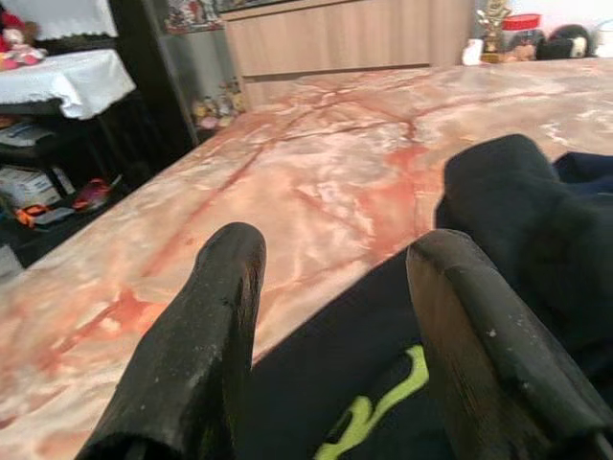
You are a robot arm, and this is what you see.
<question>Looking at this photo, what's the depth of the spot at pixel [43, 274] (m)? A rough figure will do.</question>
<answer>The spot at pixel [43, 274] sits about 0.38 m away.</answer>
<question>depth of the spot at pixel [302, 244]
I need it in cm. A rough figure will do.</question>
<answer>Roughly 34 cm from the viewpoint.</answer>
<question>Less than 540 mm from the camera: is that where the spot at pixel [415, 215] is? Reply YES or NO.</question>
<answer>YES.</answer>
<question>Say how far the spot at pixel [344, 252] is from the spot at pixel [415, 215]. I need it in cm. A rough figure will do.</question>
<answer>About 8 cm, straight-line.</answer>
